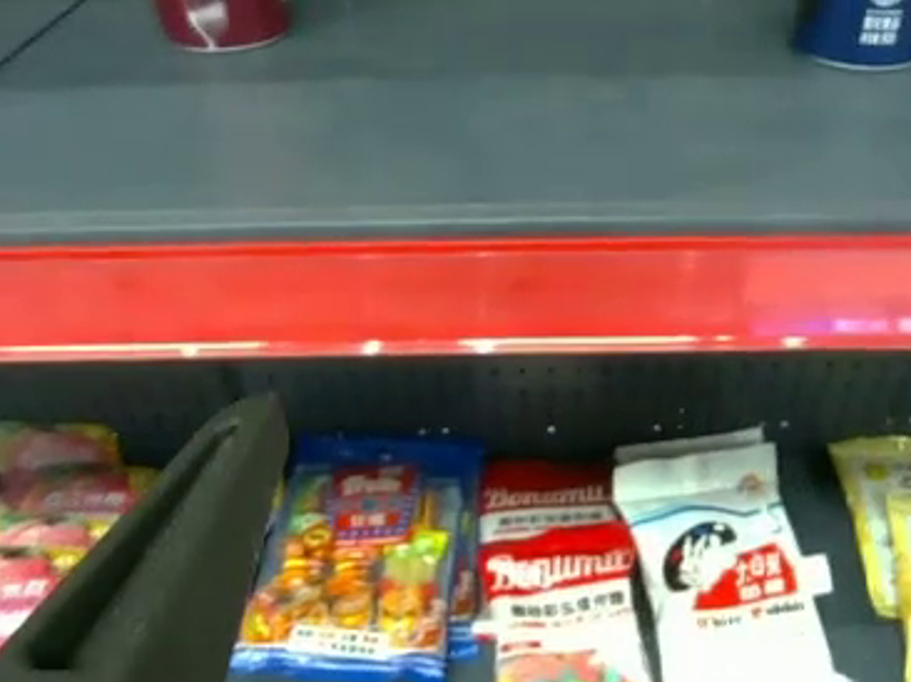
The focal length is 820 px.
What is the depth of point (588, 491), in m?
0.71
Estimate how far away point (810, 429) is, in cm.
76.2
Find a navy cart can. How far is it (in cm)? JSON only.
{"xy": [859, 33], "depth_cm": 37.8}
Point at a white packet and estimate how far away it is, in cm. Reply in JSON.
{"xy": [742, 645], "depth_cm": 60.6}
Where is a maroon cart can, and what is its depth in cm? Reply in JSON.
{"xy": [235, 33], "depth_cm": 41.5}
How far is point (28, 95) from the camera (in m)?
0.38
